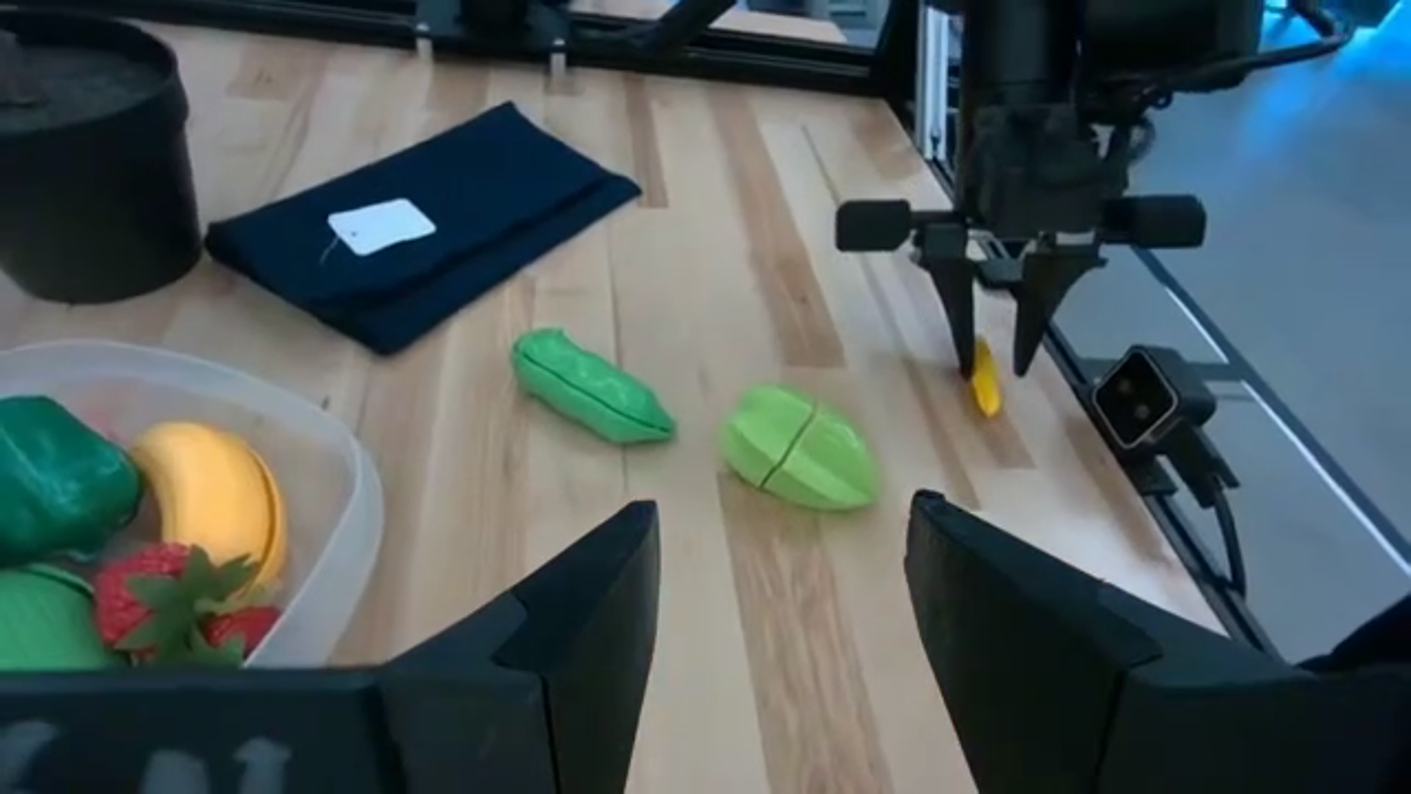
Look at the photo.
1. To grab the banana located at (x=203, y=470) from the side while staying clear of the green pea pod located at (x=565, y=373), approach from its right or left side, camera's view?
Left
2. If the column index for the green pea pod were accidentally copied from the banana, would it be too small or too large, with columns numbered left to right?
Too small
